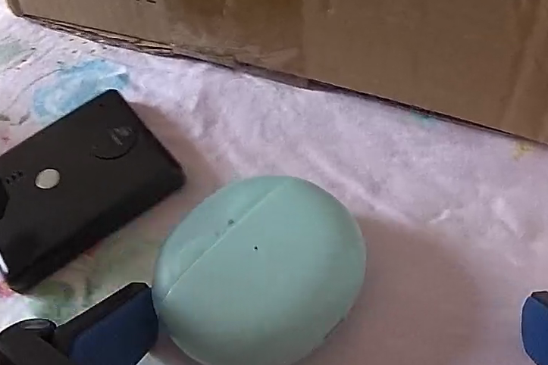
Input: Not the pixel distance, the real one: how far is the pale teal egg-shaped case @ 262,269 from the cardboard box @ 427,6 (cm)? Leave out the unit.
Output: 8.9
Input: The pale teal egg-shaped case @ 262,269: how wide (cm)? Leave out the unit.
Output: 5.0
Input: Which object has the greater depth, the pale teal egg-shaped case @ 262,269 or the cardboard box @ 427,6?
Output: cardboard box
